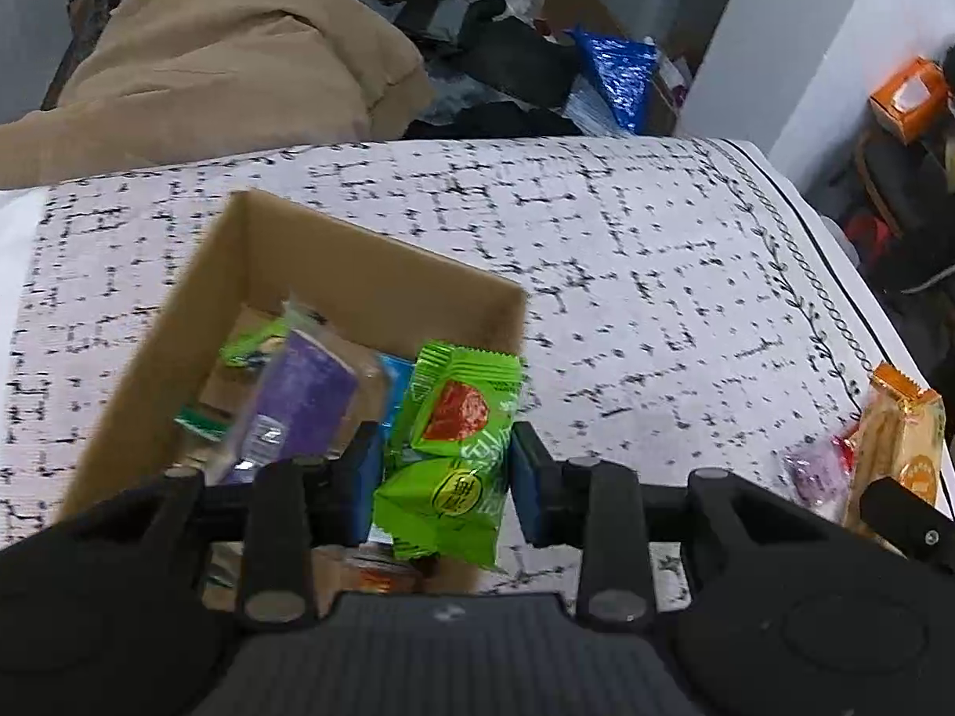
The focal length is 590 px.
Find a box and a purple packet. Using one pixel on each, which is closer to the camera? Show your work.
Box: at (389, 294), depth ≈ 30.2 cm
Purple packet: at (302, 397), depth ≈ 26.8 cm
Compare the depths: 26.8 < 30.2
Closer to the camera: purple packet
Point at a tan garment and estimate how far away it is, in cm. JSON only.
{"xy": [219, 54], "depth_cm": 58.8}
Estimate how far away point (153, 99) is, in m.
0.508
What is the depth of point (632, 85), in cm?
106.8
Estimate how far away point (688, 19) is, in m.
1.168
